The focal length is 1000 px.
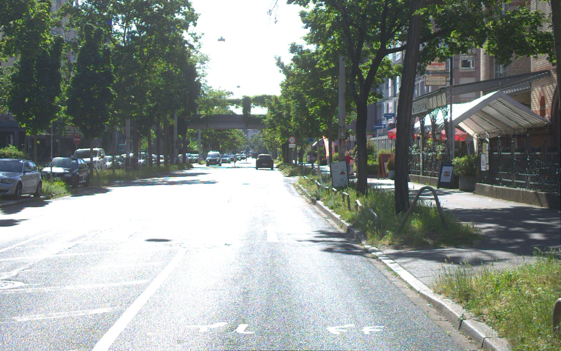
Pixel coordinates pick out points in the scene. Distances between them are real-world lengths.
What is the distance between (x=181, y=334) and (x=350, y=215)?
51.5ft

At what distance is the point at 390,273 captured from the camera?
13.6m

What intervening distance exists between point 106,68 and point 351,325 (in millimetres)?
45478

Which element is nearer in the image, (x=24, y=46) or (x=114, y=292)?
(x=114, y=292)

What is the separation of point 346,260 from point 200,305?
17.6 feet

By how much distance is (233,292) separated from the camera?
455 inches

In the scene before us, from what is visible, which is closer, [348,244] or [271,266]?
[271,266]

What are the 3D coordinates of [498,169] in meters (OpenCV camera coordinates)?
(6.63, -0.07, 30.20)

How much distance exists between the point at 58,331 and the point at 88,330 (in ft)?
0.84

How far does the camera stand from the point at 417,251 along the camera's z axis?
651 inches

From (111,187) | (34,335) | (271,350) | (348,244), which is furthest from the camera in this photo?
(111,187)

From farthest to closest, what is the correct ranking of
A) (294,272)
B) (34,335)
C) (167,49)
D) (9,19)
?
(167,49)
(9,19)
(294,272)
(34,335)

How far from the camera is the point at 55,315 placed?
9.54 meters

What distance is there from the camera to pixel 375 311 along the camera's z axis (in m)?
9.96

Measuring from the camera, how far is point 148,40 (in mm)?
70463

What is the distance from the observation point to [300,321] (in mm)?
9342

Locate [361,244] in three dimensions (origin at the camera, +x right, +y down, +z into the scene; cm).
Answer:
(150, 131, 1805)

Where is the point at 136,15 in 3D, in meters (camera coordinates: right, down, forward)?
(-10.43, -11.46, 73.66)

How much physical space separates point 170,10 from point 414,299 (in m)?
59.8

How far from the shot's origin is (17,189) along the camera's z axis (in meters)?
34.5

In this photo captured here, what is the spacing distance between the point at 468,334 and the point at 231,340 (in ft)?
6.95

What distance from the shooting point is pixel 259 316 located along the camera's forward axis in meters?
9.69

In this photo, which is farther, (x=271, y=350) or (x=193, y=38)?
(x=193, y=38)
